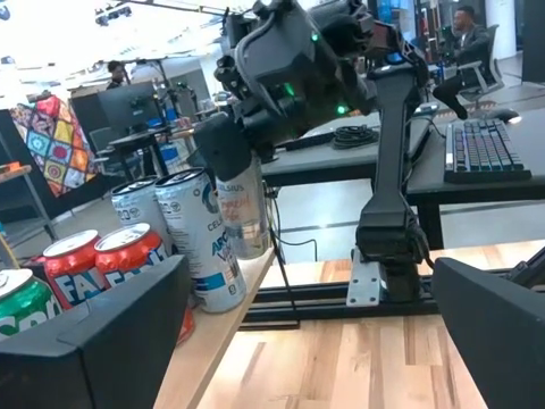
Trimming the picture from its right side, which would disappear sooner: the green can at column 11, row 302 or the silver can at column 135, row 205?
the silver can
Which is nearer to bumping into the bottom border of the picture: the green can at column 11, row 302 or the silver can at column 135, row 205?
the green can
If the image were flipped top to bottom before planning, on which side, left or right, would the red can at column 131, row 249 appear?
left
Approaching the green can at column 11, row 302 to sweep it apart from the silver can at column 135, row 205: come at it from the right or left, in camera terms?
right
